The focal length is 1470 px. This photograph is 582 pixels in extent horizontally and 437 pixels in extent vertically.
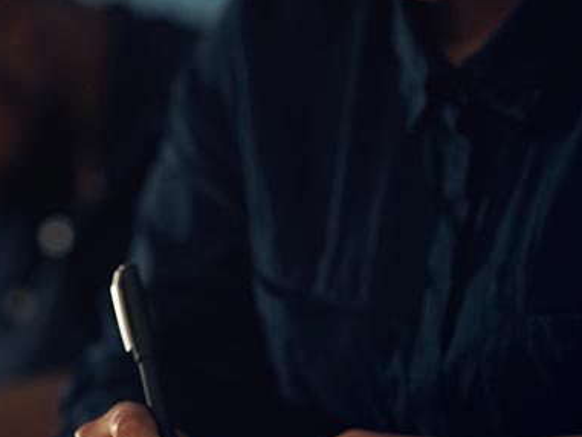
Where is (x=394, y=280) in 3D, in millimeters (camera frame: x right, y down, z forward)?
(76, 45, 1080)

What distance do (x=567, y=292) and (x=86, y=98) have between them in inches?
51.0

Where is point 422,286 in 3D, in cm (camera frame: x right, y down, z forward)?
(9, 5, 106)

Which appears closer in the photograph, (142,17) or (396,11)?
(396,11)

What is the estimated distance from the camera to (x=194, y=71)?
1.29 meters

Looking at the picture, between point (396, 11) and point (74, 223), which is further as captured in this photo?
point (74, 223)

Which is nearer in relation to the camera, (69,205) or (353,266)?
(353,266)

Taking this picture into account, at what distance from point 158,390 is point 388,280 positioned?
0.21 metres

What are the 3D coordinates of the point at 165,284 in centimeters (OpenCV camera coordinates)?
(-10, 6, 122)

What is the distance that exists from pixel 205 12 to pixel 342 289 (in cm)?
238

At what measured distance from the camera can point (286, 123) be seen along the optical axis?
46.1 inches

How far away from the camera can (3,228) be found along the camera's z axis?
234cm

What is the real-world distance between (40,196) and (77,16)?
282 mm

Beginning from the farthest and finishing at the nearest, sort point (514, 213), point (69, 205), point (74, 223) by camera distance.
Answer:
point (69, 205) > point (74, 223) > point (514, 213)

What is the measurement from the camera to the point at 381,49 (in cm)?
115

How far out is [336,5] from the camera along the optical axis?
1200 millimetres

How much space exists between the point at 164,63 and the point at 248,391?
961 millimetres

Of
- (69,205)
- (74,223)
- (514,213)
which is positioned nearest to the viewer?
(514,213)

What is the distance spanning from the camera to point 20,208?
7.46 feet

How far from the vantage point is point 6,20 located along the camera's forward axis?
216 cm

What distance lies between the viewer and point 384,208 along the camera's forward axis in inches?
43.0

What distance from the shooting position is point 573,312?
986 mm

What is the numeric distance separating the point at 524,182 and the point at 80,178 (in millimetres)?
1292
